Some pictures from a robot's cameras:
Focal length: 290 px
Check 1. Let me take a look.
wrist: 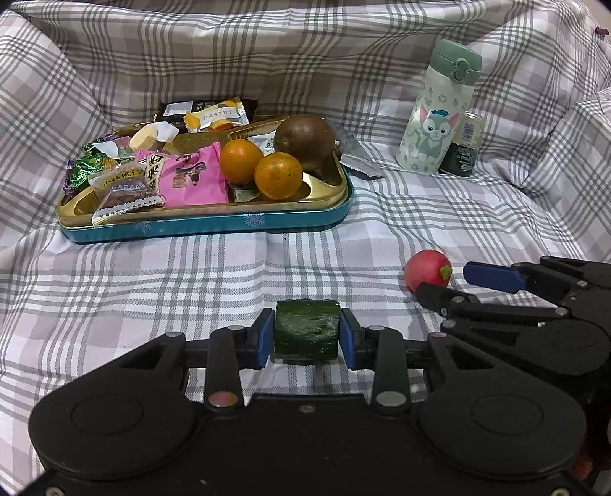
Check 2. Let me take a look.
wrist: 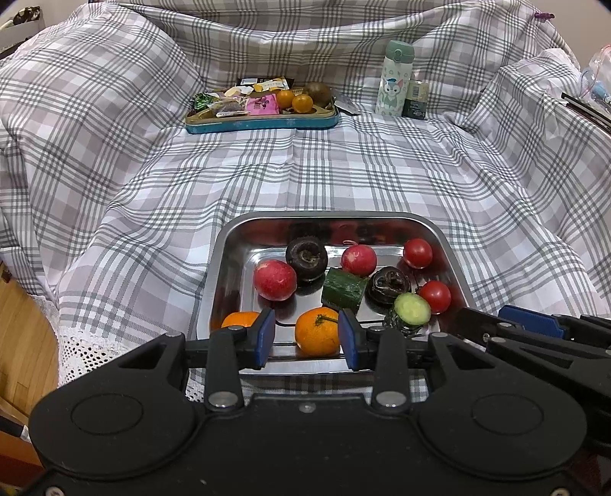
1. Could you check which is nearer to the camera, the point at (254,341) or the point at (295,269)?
the point at (254,341)
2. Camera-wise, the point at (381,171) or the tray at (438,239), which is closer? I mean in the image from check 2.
the tray at (438,239)
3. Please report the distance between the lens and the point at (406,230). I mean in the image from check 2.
323 mm
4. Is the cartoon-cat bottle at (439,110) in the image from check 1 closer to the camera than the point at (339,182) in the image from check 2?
yes
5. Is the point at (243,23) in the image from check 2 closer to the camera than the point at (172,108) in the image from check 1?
no
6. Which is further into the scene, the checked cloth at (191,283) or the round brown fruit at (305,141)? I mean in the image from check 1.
the round brown fruit
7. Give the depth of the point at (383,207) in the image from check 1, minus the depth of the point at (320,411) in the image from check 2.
223 mm
